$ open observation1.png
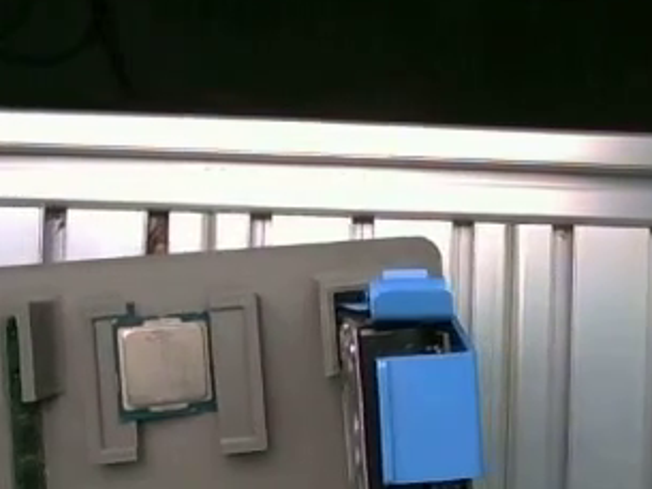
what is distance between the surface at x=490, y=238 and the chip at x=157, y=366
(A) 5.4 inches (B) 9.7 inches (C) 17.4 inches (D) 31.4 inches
(A) 5.4 inches
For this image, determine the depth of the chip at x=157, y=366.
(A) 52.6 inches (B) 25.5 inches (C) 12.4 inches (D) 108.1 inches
(C) 12.4 inches
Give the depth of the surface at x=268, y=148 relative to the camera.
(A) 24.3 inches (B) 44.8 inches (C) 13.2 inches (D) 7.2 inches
(C) 13.2 inches
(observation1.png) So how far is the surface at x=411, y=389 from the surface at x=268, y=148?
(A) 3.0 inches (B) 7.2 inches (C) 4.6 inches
(B) 7.2 inches
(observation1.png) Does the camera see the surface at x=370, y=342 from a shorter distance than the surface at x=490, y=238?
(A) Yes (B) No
(A) Yes
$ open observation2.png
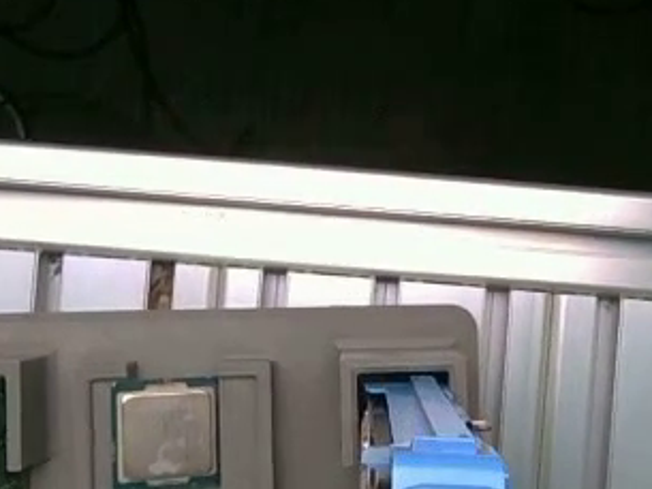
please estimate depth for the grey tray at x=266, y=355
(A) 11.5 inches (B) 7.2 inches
(A) 11.5 inches
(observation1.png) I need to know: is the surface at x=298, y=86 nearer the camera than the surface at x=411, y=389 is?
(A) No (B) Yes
(A) No
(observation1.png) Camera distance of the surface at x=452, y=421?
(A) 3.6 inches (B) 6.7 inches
(B) 6.7 inches
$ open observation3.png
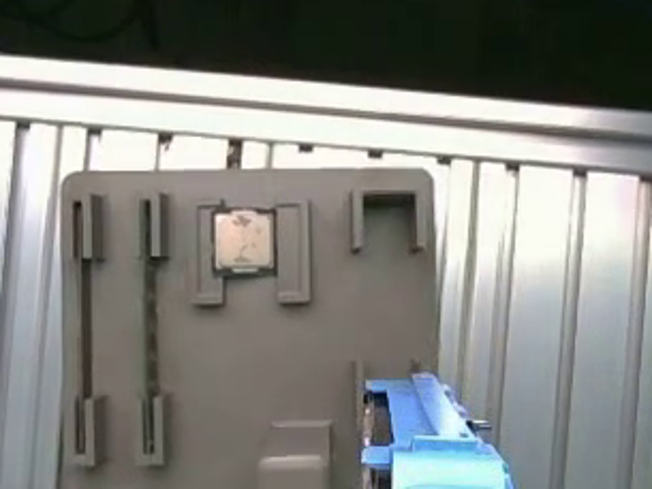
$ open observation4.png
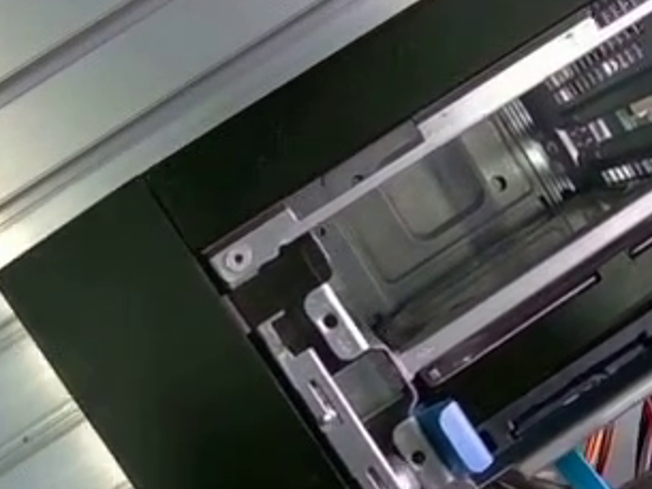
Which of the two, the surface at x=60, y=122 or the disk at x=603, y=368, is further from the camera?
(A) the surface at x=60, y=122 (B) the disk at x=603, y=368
(A) the surface at x=60, y=122
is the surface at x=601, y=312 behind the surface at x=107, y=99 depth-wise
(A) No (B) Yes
(A) No
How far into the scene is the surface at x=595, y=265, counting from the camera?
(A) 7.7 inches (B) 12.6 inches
(A) 7.7 inches
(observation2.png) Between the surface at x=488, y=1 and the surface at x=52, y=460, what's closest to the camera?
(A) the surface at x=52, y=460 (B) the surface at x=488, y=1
(A) the surface at x=52, y=460
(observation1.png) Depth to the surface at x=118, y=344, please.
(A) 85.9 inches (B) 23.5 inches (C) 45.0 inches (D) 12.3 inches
(D) 12.3 inches
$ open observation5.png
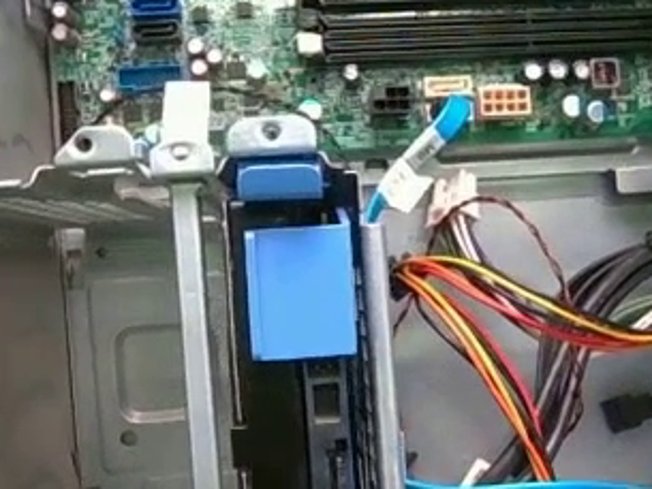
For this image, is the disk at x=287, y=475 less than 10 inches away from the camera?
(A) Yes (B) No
(A) Yes
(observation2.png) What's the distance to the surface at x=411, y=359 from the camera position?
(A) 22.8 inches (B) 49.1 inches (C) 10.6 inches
(C) 10.6 inches
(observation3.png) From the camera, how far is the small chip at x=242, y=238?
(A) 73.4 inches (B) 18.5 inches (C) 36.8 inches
(B) 18.5 inches
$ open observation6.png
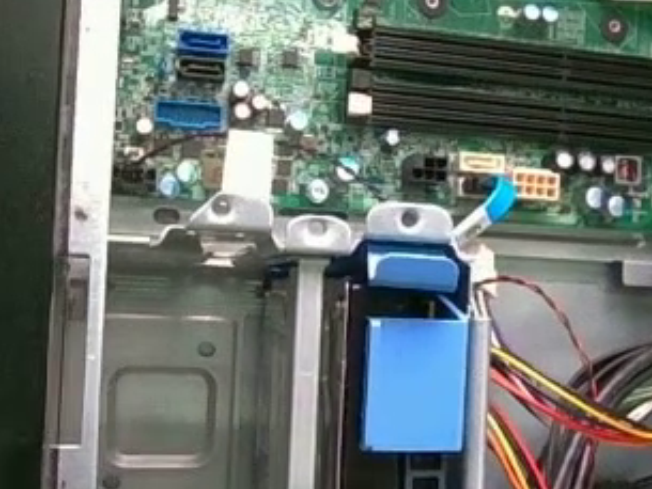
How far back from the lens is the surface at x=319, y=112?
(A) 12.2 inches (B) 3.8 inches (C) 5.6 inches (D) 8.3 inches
(A) 12.2 inches
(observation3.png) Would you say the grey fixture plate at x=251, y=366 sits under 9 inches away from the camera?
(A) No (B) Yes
(A) No
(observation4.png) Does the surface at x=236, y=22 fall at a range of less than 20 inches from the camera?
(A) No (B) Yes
(B) Yes
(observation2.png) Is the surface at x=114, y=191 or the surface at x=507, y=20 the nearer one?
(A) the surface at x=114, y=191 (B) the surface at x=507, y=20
(A) the surface at x=114, y=191
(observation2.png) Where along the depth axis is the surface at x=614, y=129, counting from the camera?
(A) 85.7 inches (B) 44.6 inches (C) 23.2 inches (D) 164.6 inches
(B) 44.6 inches
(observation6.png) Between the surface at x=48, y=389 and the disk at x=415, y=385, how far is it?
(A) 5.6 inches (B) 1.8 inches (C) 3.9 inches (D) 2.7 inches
(D) 2.7 inches
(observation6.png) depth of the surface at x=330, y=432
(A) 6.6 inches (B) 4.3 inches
(A) 6.6 inches
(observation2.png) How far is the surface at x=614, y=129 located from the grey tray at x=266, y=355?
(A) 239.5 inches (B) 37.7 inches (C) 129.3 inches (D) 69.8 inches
(B) 37.7 inches
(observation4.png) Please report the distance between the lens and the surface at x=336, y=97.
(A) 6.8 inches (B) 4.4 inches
(A) 6.8 inches
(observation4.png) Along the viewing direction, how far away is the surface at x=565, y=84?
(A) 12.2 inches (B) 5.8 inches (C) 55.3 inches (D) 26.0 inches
(A) 12.2 inches
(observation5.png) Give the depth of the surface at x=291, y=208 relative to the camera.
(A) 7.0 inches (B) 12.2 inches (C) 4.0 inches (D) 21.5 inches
(A) 7.0 inches
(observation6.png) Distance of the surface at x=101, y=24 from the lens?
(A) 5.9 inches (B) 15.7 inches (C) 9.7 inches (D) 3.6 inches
(A) 5.9 inches
